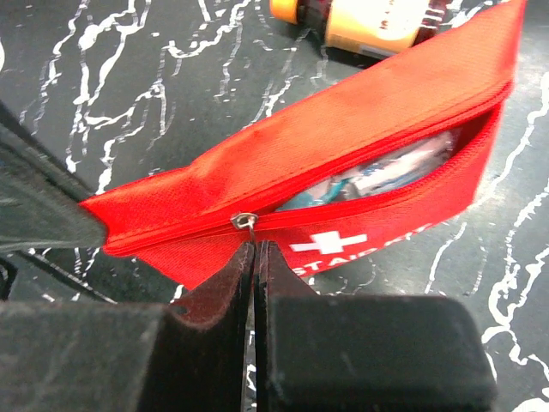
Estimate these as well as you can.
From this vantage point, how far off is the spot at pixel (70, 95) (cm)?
26.9 cm
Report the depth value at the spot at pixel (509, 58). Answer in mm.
109 mm
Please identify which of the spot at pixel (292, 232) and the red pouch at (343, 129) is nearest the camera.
The red pouch at (343, 129)
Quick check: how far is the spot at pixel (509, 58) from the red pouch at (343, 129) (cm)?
5.7 cm
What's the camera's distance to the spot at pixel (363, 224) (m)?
0.143 m
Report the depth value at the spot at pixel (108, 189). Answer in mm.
268 mm
